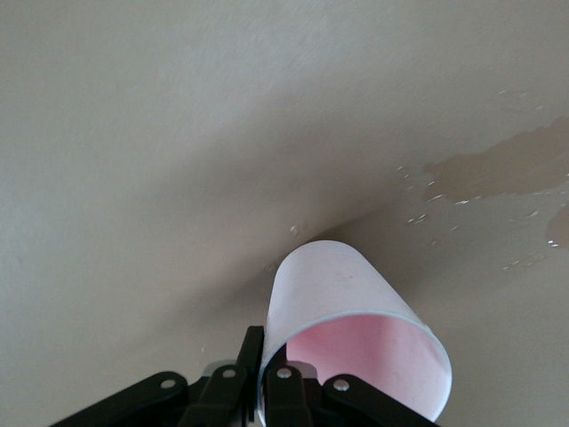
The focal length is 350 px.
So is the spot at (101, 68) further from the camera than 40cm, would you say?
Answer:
No
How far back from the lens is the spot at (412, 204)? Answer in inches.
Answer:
8in
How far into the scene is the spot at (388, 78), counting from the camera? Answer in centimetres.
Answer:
17cm
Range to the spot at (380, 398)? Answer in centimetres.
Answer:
10cm
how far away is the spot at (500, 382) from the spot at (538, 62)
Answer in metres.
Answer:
0.20m
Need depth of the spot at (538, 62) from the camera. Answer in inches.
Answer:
7in
